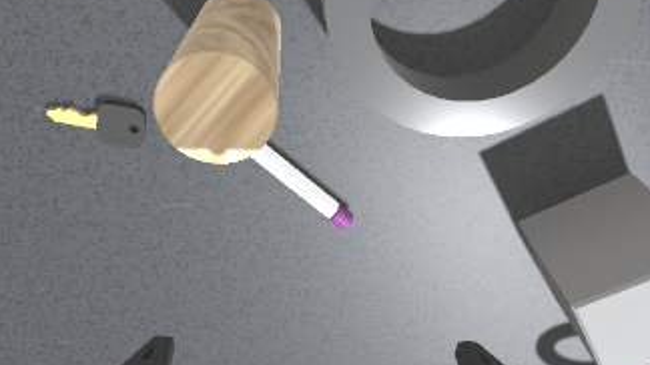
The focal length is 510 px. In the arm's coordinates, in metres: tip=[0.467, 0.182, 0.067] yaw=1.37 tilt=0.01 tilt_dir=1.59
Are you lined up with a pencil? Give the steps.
Pencil: pixel (303, 187)
Where the gripper would land: (305, 155)
Error right in the image ≈ -0.001 m
Error up in the image ≈ -0.011 m
Image right, in the arm's axes = (cos(yaw), sin(yaw)) = (cos(1.37), sin(1.37)) = (0.199, 0.980)
Image up, in the arm's axes = (-sin(yaw), cos(yaw)) = (-0.980, 0.199)
Move = error right · image right + error up · image up = -0.001 · (0.199, 0.980) + (-0.011) · (-0.980, 0.199) = (0.011, -0.003) m
Target = tip + move = (0.467, 0.182) + (0.011, -0.003) = (0.478, 0.179) m
Length of the move = √(0.011² + (-0.003)²) = 0.011 m
Lined up (within 0.02 m)? 0.011 < 0.02, so yes
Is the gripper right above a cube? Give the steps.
Cube: pixel (630, 277)
Where the gripper would land: (305, 155)
Error right in the image ≈ 0.121 m
Error up in the image ≈ -0.020 m
Image right, in the arm's axes = (cos(yaw), sin(yaw)) = (cos(1.37), sin(1.37)) = (0.199, 0.980)
Image up, in the arm's axes = (-sin(yaw), cos(yaw)) = (-0.980, 0.199)
Move = error right · image right + error up · image up = 0.121 · (0.199, 0.980) + (-0.020) · (-0.980, 0.199) = (0.044, 0.115) m
Target = tip + move = (0.467, 0.182) + (0.044, 0.115) = (0.511, 0.297) m
Length of the move = √(0.044² + 0.115²) = 0.123 m
Lined up (within 0.02 m)? 0.123 ≥ 0.02, so no
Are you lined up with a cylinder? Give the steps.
Cylinder: pixel (223, 81)
Where the gripper would land: (305, 155)
Error right in the image ≈ -0.026 m
Error up in the image ≈ 0.063 m
Image right, in the arm's axes = (cos(yaw), sin(yaw)) = (cos(1.37), sin(1.37)) = (0.199, 0.980)
Image up, in the arm's axes = (-sin(yaw), cos(yaw)) = (-0.980, 0.199)
Move = error right · image right + error up · image up = -0.026 · (0.199, 0.980) + 0.063 · (-0.980, 0.199) = (-0.067, -0.013) m
Target = tip + move = (0.467, 0.182) + (-0.067, -0.013) = (0.400, 0.169) m
Length of the move = √((-0.067)² + (-0.013)²) = 0.068 m
Lined up (within 0.02 m)? 0.068 ≥ 0.02, so no
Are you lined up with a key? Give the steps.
Key: pixel (109, 123)
Where the gripper would land: (305, 155)
Error right in the image ≈ -0.082 m
Error up in the image ≈ 0.015 m
Image right, in the arm's axes = (cos(yaw), sin(yaw)) = (cos(1.37), sin(1.37)) = (0.199, 0.980)
Image up, in the arm's axes = (-sin(yaw), cos(yaw)) = (-0.980, 0.199)
Move = error right · image right + error up · image up = -0.082 · (0.199, 0.980) + 0.015 · (-0.980, 0.199) = (-0.031, -0.077) m
Target = tip + move = (0.467, 0.182) + (-0.031, -0.077) = (0.436, 0.105) m
Length of the move = √((-0.031)² + (-0.077)²) = 0.083 m
Lined up (within 0.02 m)? 0.083 ≥ 0.02, so no
